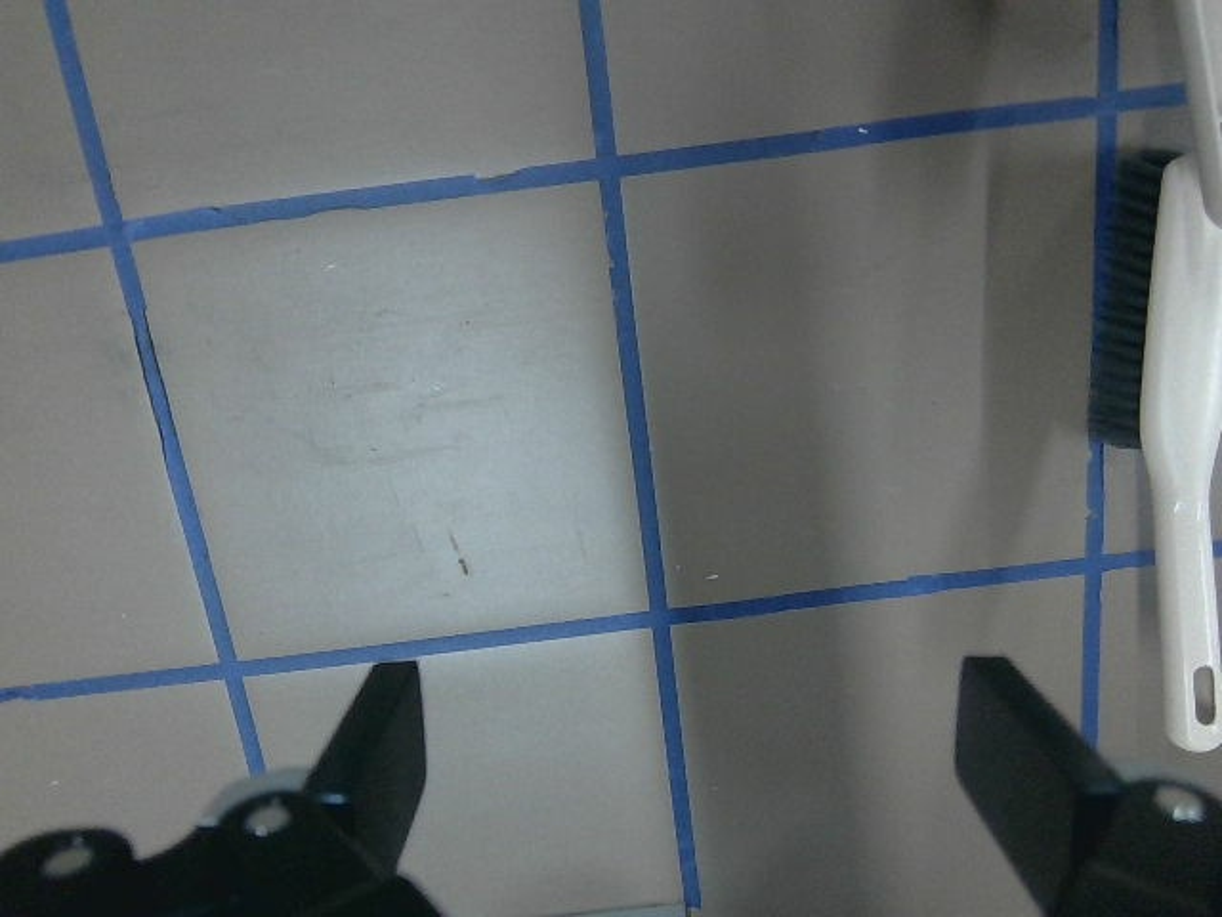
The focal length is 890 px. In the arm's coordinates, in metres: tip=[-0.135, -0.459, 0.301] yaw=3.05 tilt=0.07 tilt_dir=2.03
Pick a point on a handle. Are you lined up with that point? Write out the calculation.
Handle: at (1194, 46)
Spot straight below the gripper: (640, 376)
Error right in the image: about 0.222 m
Error up in the image: about 0.140 m
Image right, in the arm's axes = (cos(yaw), sin(yaw)) = (cos(3.05), sin(3.05)) = (-0.996, 0.091)
Image up, in the arm's axes = (-sin(yaw), cos(yaw)) = (-0.091, -0.996)
Move = error right * image right + error up * image up = 0.222 * (-0.996, 0.091) + 0.140 * (-0.091, -0.996) = (-0.234, -0.119) m
Target = tip + move = (-0.135, -0.459) + (-0.234, -0.119) = (-0.369, -0.578) m
Distance to move = sqrt((-0.234)^2 + (-0.119)^2) = 0.263 m
Lined up (within 0.02 m)? 0.263 >= 0.02, so no
